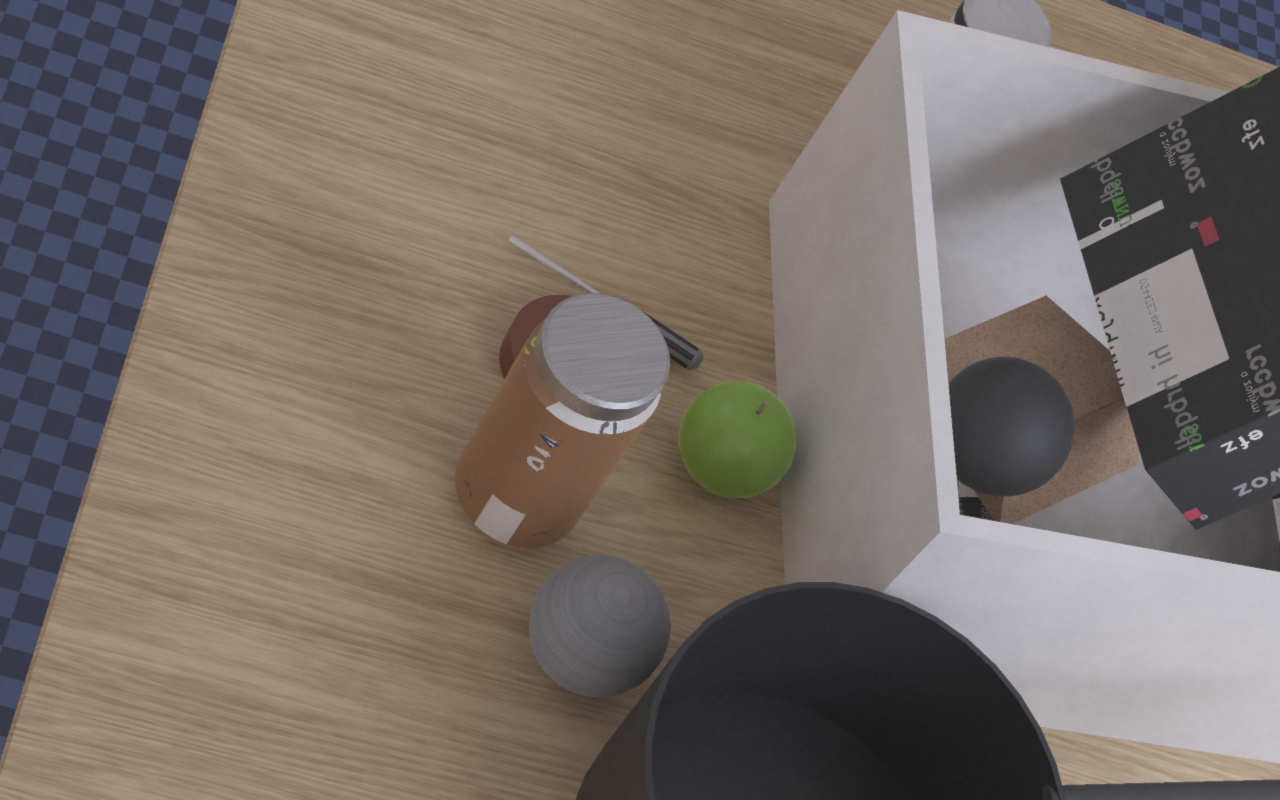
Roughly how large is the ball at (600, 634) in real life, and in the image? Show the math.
Physical size ≈ 6.5 cm
Edges: (600, 555), (600, 696)
Size in pixels = 696 - 555 = 141 px
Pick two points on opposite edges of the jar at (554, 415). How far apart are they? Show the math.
Physical size ≈ 6.4 cm
Edges: (503, 381), (620, 459)
Size in pixels = √((620 - 503)² + (459 - 381)²) = 141 px
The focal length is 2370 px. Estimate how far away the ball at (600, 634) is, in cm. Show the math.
Distance = focal length × physical size / size in pixels = 2370 × 6.5 / 141 = 109.3 cm
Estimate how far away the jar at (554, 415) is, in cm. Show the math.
Distance = focal length × physical size / size in pixels = 2370 × 6.4 / 141 = 107.6 cm
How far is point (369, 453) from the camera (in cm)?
115.6
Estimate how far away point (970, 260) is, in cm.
135.5
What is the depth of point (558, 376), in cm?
104.6
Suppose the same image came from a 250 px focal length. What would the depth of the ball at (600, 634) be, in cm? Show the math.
Distance = focal length × physical size / size in pixels = 250 × 6.5 / 141 = 11.5 cm
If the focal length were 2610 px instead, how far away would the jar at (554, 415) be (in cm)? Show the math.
Distance = focal length × physical size / size in pixels = 2610 × 6.4 / 141 = 118.5 cm
